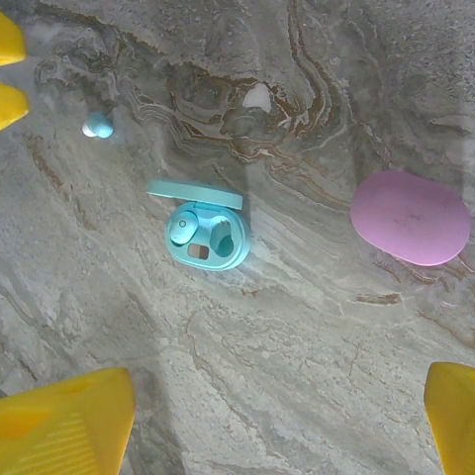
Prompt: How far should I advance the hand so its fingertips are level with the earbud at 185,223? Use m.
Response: 0.152 meters.

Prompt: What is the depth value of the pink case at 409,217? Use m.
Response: 0.188 meters.

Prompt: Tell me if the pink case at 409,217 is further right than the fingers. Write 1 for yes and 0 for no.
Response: 1

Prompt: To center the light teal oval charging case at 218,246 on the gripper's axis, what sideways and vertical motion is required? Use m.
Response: Left: 0.036 meters; down: 0.036 meters.

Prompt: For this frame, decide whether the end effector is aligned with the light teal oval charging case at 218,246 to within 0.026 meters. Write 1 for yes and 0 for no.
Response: 0

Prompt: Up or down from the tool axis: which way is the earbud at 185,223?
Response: Down.

